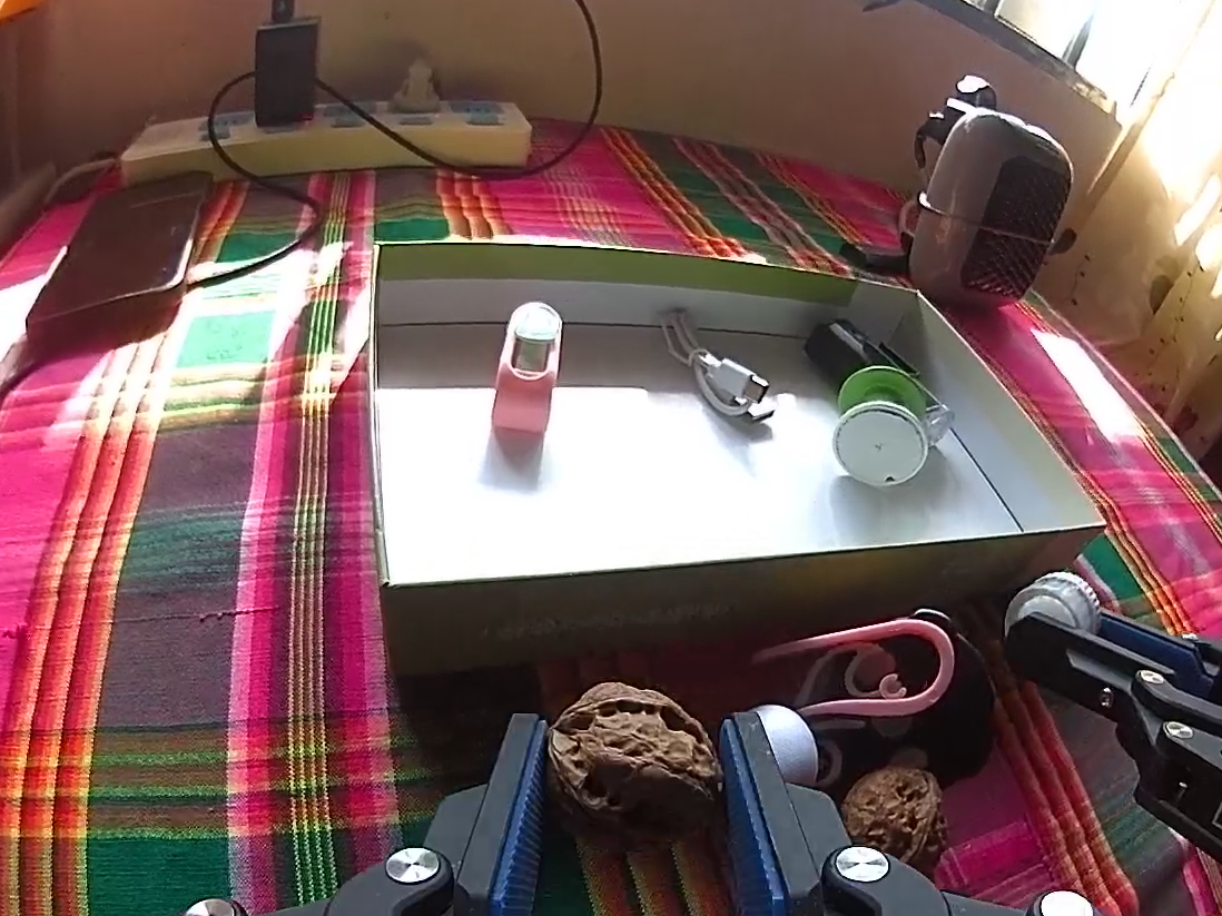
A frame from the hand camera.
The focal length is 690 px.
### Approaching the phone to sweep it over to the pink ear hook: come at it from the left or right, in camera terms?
left

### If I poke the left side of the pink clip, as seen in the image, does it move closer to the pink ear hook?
yes

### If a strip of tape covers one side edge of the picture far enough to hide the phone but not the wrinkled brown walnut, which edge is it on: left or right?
left

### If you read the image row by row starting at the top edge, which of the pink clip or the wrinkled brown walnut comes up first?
the pink clip

